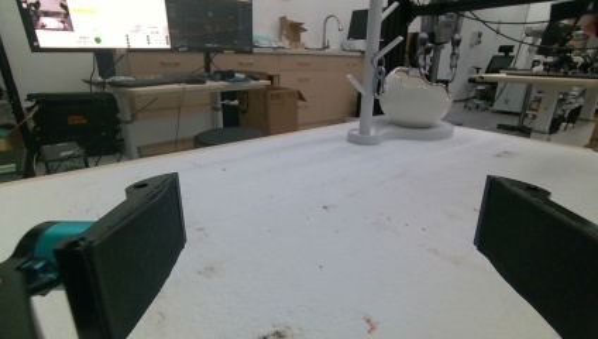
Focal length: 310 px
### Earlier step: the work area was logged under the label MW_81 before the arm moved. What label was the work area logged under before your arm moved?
The work area was logged under the label MW_81.

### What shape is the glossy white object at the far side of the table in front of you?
Rounded, like an egg

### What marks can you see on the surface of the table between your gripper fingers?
The white surface has scattered dark and brownish smudges and specks.

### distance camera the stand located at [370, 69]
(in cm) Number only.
47.9

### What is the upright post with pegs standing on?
The upright post with pegs is standing on the white table.

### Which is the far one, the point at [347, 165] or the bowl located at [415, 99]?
bowl located at [415, 99]

